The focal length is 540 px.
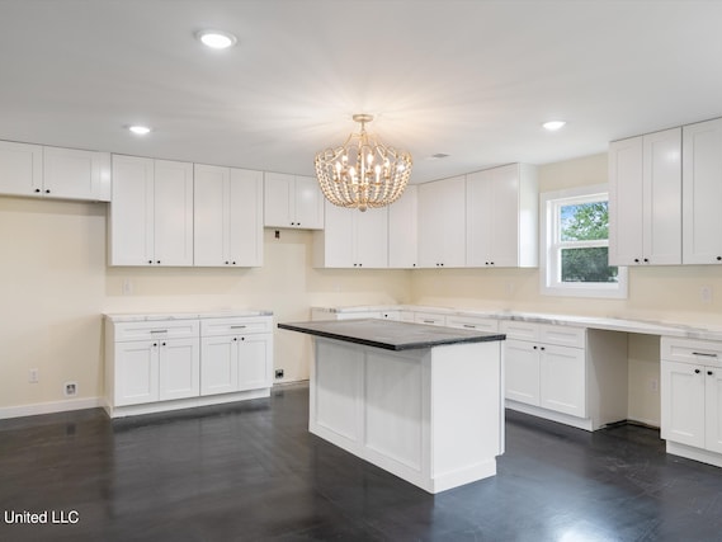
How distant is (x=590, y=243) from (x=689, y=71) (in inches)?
88.0

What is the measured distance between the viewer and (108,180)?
4960 millimetres

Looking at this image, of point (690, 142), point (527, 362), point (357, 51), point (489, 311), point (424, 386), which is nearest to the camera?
point (357, 51)

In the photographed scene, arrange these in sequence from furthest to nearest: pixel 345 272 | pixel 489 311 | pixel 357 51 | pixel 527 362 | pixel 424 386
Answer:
1. pixel 345 272
2. pixel 489 311
3. pixel 527 362
4. pixel 424 386
5. pixel 357 51

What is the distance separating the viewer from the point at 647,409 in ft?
14.7

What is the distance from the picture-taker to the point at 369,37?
255cm

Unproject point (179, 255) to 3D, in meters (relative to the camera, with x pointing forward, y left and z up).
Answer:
(5.33, 1.78, 0.15)

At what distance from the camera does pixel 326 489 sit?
3.19m

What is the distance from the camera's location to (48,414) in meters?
4.96

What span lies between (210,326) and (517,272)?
126 inches

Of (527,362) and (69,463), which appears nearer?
(69,463)

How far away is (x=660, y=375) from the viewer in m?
4.14

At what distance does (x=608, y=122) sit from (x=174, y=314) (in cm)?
418

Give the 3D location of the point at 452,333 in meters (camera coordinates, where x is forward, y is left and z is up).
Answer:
(3.44, -0.59, -0.40)

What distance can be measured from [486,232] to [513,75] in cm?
276

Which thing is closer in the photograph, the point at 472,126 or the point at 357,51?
the point at 357,51

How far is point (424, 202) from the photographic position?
655cm

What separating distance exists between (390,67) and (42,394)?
4351mm

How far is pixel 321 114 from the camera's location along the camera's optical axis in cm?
374

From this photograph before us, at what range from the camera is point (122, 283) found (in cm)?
535

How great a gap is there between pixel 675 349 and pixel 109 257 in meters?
4.82

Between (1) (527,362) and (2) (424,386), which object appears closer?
(2) (424,386)

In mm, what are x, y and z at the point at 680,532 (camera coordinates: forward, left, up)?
(2623, -1583, -1293)
